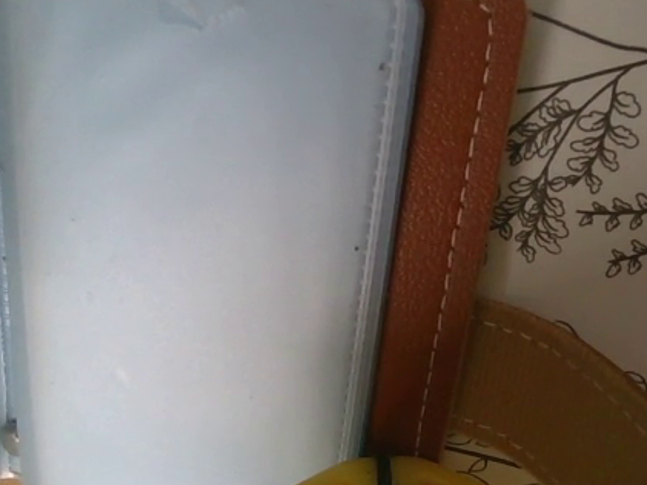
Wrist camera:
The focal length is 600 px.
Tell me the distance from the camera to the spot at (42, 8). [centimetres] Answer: around 8.1 centimeters
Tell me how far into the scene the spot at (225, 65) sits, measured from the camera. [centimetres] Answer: around 7.5 centimeters
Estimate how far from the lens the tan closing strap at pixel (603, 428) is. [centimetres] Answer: around 7.3 centimeters
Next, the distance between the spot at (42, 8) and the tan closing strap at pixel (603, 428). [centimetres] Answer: around 9.1 centimeters
